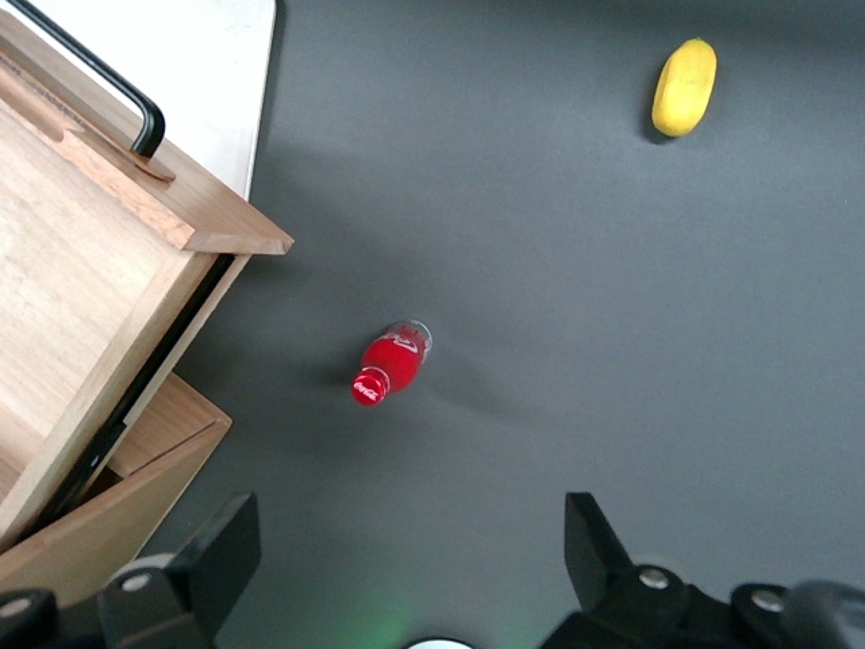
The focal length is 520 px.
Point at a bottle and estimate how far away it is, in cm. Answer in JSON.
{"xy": [392, 361], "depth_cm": 46.6}
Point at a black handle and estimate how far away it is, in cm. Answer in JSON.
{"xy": [149, 141], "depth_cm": 32.0}
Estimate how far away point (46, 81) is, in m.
0.315
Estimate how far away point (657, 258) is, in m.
0.562
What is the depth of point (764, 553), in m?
0.612
